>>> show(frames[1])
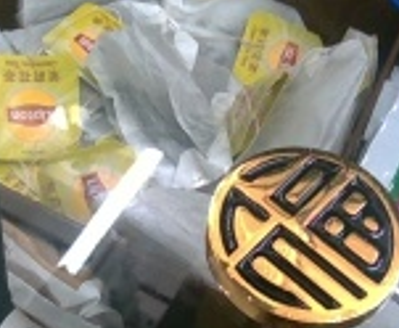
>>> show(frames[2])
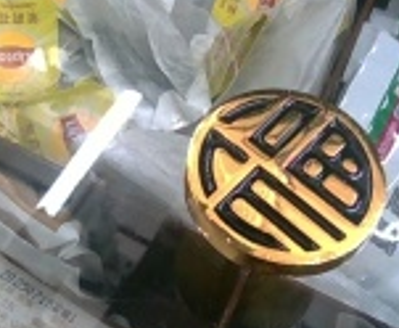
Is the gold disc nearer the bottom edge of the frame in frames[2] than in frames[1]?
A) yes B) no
B

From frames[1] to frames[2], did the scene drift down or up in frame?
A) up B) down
A

